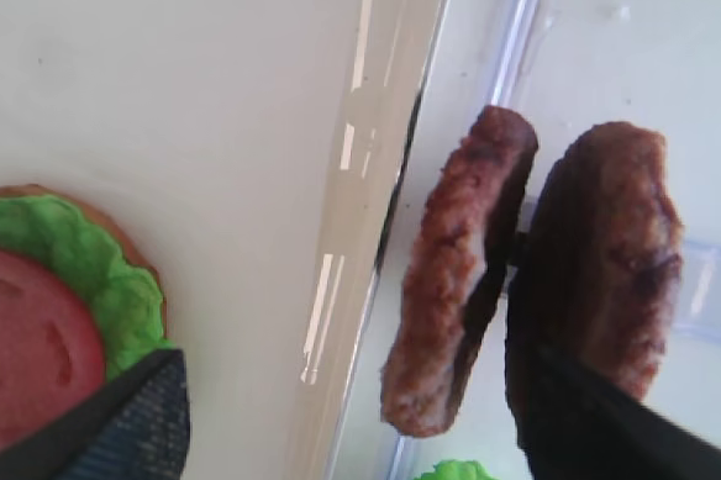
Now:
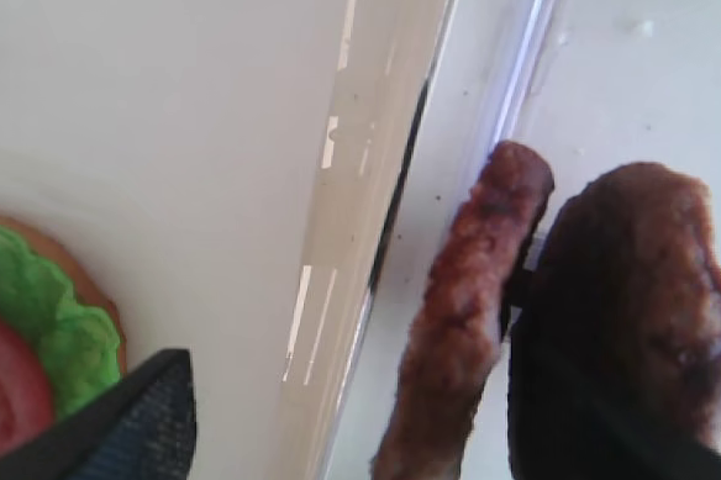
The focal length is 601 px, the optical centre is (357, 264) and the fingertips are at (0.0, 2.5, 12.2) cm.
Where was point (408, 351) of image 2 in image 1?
[409, 268]
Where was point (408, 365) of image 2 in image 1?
[409, 279]
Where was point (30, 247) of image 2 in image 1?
[84, 215]
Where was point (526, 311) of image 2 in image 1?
[521, 268]
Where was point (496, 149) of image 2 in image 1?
[484, 111]
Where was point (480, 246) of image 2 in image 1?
[467, 182]
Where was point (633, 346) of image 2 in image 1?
[597, 264]
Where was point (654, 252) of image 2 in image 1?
[614, 187]
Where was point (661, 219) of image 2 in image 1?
[621, 161]
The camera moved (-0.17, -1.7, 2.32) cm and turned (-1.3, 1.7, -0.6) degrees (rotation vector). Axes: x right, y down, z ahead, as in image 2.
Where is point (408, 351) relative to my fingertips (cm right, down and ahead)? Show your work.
Same point in image 1: (409, 268)
Lens distortion: small
With the camera's turn undone = (409, 268) rotated by (1.3, -1.7, 0.6) degrees = (391, 255)
Disparity in y = 255 - 351 = -96 px
Pixels from centre = 255 - 264 = -9 px
Depth = (focal length * move down - pixels from centre * move ahead) / disparity = (601 * (-1.7) - (-9) * 2.32) / (-96) = (-1021.7 - (-20.88)) / (-96) = -1000.82 / (-96) = 10.4 cm
Right of the camera = (x - centre x) * depth / focal length = (408 - 357) * 10.4 / 601 = 0.9 cm
Down from the camera = (y - centre y) * depth / focal length = (351 - 264) * 10.4 / 601 = 1.5 cm
Offset = (right, down, depth) - fingertips = (0.9, 1.5, 10.4) - (0.0, 2.5, 12.2) = (0.9, -1.0, -1.8) cm
Would the fingertips close on that exact spot? maybe
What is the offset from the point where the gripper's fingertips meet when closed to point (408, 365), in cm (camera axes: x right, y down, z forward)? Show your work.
Same point in image 1: (409, 279)
Lens distortion: small
With the camera's turn undone = (409, 279) rotated by (1.3, -1.7, 0.6) degrees = (391, 266)
Disparity in y = 266 - 365 = -99 px
Pixels from centre = 266 - 264 = 2 px
Depth = (focal length * move down - pixels from centre * move ahead) / disparity = (601 * (-1.7) - 2 * 2.32) / (-99) = (-1021.7 - 4.64) / (-99) = -1026.34 / (-99) = 10.4 cm
Right of the camera = (x - centre x) * depth / focal length = (408 - 357) * 10.4 / 601 = 0.9 cm
Down from the camera = (y - centre y) * depth / focal length = (365 - 264) * 10.4 / 601 = 1.7 cm
Offset = (right, down, depth) - fingertips = (0.9, 1.7, 10.4) - (0.0, 2.5, 12.2) = (0.9, -0.8, -1.8) cm
Would the fingertips close on that exact spot? maybe
